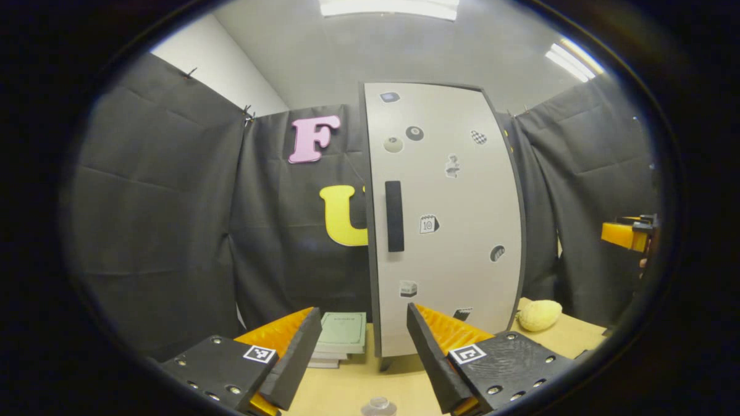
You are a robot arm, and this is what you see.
The distance between the lens and the tall grey cabinet near [446, 220] is 427 millimeters.
As the crow flies, the tall grey cabinet near [446, 220] to the black handle near [393, 215] is 124 millimeters.
The 3D distance between the spot at pixel [415, 232] and the spot at pixel [240, 313] comes to 1143 millimeters.
From the look of it, the spot at pixel [459, 292] is 404 millimeters from the camera.
